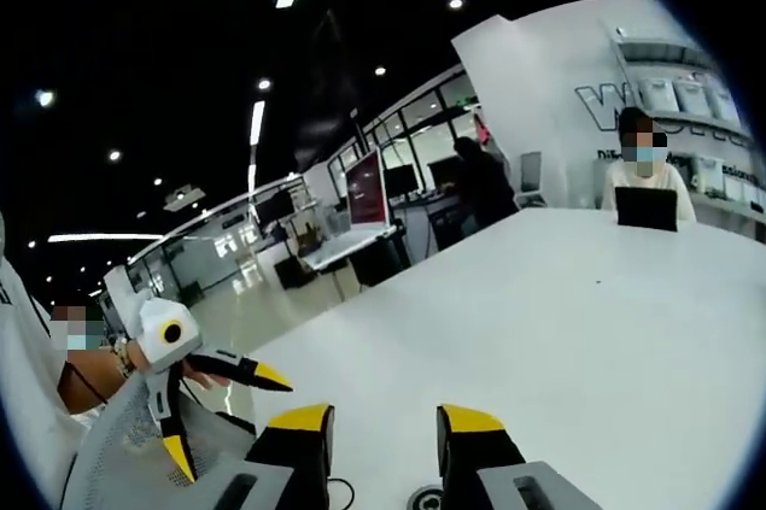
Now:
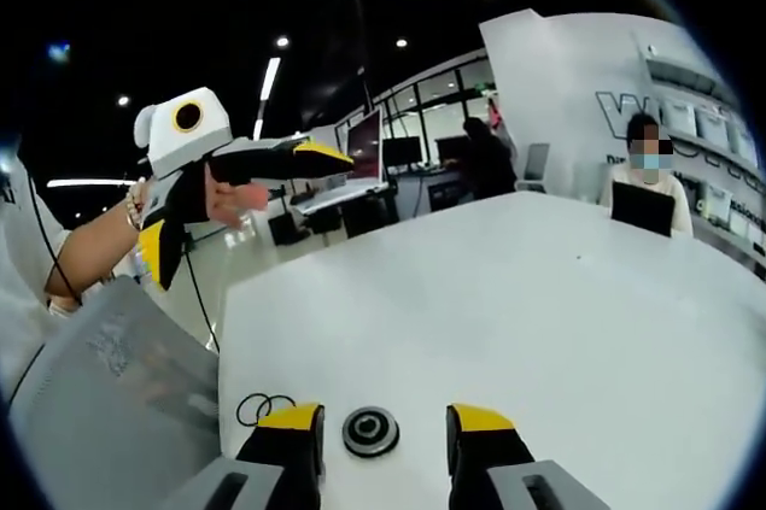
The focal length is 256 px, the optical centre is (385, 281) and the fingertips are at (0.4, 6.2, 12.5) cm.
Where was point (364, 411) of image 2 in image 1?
[425, 491]
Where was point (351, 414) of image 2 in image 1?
[412, 494]
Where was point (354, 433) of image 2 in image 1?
out of view
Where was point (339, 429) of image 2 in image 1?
[403, 507]
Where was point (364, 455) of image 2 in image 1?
out of view
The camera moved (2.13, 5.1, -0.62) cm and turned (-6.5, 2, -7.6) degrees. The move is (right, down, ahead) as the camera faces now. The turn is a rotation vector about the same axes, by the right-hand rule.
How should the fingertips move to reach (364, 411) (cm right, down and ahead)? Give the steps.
In image 1: (425, 491)
Lens distortion: too large to triangulate
Depth by eye: about 18.2 cm
Right of the camera: about -1.6 cm
Down from the camera: about 10.2 cm
From the fingertips = (right, down, depth) - fingertips = (-1.6, 10.2, 18.2) - (0.4, 6.2, 12.5) = (-2.0, 4.0, 5.7) cm
Between the fingers? no
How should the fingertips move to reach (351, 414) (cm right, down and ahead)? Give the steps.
In image 1: (412, 494)
Lens distortion: too large to triangulate
Depth by eye: about 18.3 cm
Right of the camera: about -2.7 cm
Down from the camera: about 10.5 cm
From the fingertips = (right, down, depth) - fingertips = (-2.7, 10.5, 18.3) - (0.4, 6.2, 12.5) = (-3.1, 4.3, 5.8) cm
Between the fingers? no
